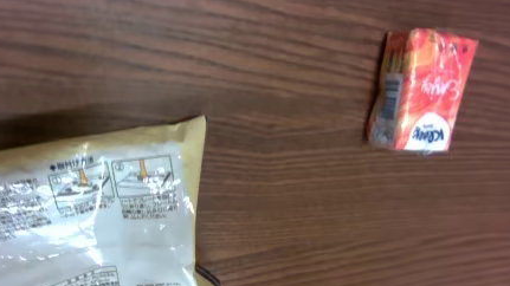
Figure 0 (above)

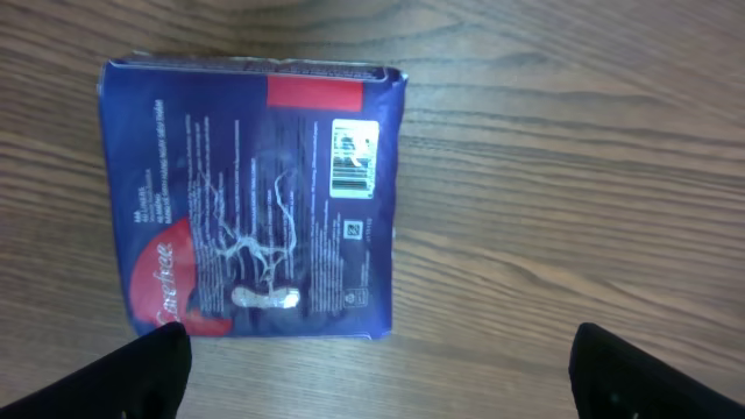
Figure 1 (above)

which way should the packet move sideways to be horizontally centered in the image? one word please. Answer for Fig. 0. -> left
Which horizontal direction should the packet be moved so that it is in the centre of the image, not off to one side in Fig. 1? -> right
